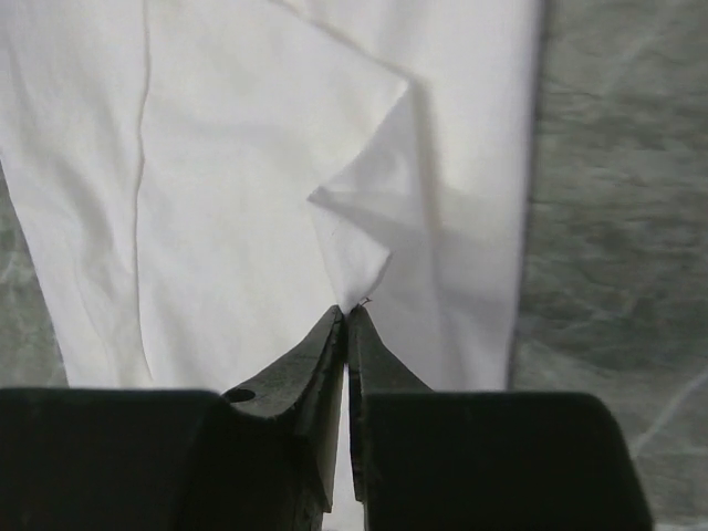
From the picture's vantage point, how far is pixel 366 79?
15.4cm

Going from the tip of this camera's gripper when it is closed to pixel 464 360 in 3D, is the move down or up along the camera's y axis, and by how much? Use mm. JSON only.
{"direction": "down", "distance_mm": 19}

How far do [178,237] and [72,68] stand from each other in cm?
10.0

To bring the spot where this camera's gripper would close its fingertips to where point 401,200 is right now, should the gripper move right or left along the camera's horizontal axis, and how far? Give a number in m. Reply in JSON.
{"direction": "right", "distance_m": 0.019}

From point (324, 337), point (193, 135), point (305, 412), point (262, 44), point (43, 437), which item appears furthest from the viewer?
point (193, 135)

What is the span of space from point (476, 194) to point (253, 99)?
0.321 feet

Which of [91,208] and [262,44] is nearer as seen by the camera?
[262,44]

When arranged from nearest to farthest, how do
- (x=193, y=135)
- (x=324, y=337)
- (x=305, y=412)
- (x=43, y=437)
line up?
(x=43, y=437) → (x=305, y=412) → (x=324, y=337) → (x=193, y=135)

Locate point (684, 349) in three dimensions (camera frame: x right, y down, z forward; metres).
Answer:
(0.106, 0.028, 0.142)

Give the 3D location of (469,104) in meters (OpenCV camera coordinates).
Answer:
(0.035, -0.052, 0.143)

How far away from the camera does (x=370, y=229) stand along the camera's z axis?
0.164 meters

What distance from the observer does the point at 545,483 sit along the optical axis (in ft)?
0.097

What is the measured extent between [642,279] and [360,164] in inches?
4.08

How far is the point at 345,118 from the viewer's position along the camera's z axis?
0.161 meters

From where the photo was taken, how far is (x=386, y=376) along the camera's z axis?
8.7 cm

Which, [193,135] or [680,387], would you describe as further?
[193,135]

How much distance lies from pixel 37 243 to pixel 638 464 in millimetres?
301

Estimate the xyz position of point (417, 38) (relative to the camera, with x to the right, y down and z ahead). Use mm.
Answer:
(18, -75, 145)

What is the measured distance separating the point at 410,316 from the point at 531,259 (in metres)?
0.049

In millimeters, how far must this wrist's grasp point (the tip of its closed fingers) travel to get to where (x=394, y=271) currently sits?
27

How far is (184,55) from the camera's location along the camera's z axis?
0.186 metres

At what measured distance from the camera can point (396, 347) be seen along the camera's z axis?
0.172m

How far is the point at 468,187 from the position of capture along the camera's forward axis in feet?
0.496

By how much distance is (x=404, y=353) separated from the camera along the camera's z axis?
6.75 inches

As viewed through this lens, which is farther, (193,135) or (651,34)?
(193,135)

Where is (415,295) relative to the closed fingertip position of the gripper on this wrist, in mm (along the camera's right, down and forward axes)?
(25, -6, 15)

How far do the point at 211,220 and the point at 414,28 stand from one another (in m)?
0.119
